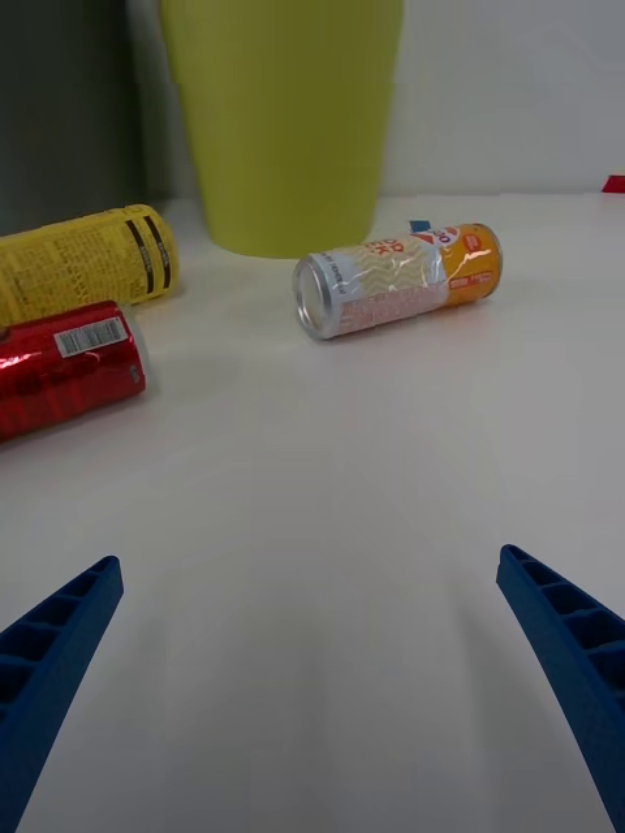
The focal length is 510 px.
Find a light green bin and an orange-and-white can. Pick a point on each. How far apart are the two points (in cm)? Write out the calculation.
Light green bin: at (285, 119), depth ≈ 36.0 cm
Orange-and-white can: at (395, 280), depth ≈ 31.2 cm
Gap across the image ≈ 14.6 cm
Depth gap = 36.0 − 31.2 = 4.8 cm
Total distance = √(gap across the image² + depth gap²) = √(14.6² + 4.8²) = 15.4 cm
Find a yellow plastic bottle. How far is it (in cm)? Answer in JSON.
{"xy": [87, 262], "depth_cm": 32.1}
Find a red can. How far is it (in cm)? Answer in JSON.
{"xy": [67, 371], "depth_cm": 24.7}
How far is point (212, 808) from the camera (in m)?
0.142
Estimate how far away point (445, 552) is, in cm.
20.6
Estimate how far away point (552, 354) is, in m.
0.316
